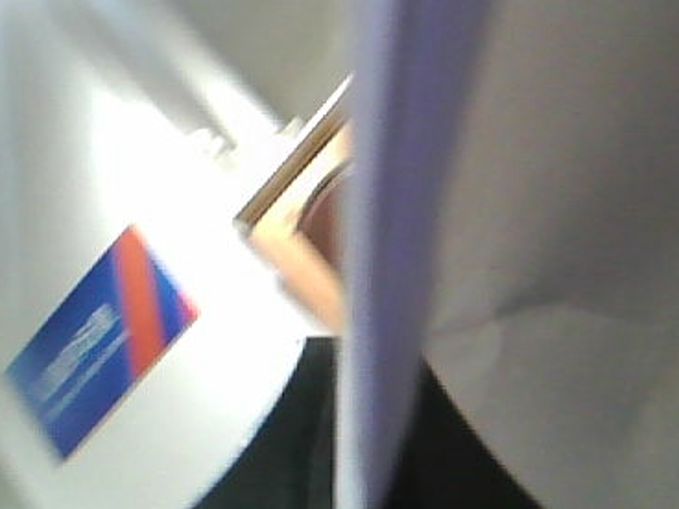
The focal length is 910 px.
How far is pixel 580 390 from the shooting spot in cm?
40.4

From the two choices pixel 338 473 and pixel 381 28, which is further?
pixel 381 28

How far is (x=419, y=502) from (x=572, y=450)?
13.67 inches

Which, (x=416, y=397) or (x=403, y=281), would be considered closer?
(x=416, y=397)

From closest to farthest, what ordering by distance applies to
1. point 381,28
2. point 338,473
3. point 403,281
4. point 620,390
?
point 338,473
point 381,28
point 403,281
point 620,390

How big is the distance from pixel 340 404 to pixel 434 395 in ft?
0.034

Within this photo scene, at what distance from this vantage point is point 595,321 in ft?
1.313

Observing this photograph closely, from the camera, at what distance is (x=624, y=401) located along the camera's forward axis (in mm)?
404

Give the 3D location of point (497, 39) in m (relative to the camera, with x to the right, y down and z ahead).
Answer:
(0.069, -0.095, 0.397)

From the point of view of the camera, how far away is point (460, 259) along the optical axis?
0.396 metres

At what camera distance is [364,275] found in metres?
0.101

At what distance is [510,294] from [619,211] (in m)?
0.059

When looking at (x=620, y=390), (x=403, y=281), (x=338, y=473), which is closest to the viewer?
(x=338, y=473)

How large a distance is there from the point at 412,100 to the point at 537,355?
194 millimetres

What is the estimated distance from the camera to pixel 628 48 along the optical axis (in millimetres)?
383

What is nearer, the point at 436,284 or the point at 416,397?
the point at 416,397

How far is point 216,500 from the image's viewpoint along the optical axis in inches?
3.15

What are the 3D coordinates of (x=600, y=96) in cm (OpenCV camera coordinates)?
(11.3, -6.8, 39.0)

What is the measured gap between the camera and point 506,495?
84 millimetres

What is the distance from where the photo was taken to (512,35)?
397mm

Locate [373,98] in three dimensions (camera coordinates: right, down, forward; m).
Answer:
(0.004, -0.018, 0.105)

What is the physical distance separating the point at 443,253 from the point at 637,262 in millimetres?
84

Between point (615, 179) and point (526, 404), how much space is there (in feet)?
0.340
